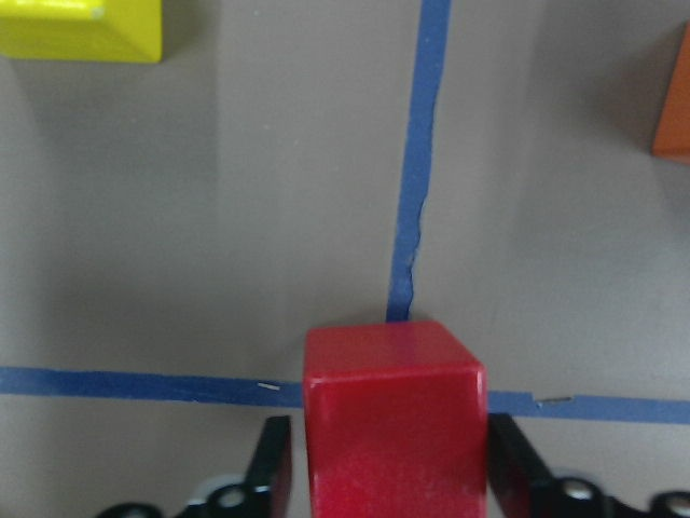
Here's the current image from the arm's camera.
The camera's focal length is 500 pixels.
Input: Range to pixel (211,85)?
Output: 0.163 m.
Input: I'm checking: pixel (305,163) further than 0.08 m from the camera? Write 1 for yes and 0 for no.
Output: 1
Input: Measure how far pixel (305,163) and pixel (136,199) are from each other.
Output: 0.058 m.
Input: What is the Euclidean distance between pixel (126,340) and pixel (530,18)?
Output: 0.177 m.
